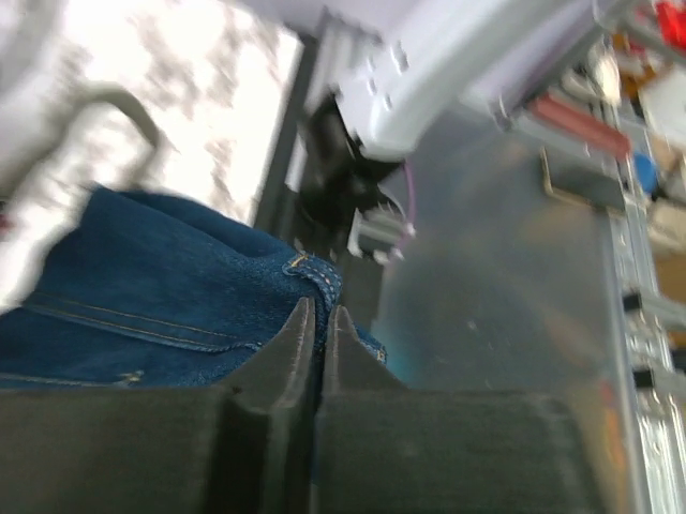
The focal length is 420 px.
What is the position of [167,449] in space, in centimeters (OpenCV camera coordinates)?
(-1.4, 1.5, 3.3)

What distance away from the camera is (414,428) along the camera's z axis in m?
0.032

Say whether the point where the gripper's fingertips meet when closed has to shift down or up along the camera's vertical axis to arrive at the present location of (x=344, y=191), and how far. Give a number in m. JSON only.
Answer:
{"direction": "up", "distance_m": 0.078}

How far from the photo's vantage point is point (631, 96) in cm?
234.5

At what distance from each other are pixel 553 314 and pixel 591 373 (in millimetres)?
88

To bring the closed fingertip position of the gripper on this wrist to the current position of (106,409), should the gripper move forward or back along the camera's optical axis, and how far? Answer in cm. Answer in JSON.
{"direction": "back", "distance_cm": 11.6}

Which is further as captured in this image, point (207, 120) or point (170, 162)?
point (207, 120)

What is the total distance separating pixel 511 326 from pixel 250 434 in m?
0.517

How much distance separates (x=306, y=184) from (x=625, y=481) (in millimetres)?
514

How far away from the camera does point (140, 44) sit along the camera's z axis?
456mm

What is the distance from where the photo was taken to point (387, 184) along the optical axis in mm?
518

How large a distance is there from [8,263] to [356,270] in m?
0.309

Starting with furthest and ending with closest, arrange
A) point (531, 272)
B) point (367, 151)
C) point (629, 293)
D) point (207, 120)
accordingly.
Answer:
point (629, 293) → point (531, 272) → point (207, 120) → point (367, 151)

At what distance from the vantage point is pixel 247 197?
17.25 inches

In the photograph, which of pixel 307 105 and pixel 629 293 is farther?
pixel 629 293

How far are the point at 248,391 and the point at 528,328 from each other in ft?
1.687

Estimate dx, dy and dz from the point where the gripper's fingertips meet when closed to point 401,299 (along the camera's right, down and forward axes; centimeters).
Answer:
(6.8, 2.2, 31.7)

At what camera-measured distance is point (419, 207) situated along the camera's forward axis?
1.723ft

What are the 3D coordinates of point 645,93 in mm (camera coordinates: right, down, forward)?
(1671, -939, 2311)

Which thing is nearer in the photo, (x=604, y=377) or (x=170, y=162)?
(x=170, y=162)

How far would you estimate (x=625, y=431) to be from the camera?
0.525m

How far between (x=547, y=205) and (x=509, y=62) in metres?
0.214

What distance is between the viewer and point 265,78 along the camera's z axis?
505mm

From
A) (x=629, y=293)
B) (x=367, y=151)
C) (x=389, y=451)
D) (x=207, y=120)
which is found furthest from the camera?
(x=629, y=293)

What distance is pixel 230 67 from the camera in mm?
491

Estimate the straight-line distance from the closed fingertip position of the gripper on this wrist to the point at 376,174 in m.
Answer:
0.220

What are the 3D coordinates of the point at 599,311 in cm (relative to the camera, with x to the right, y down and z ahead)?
(35.7, 6.9, 58.5)
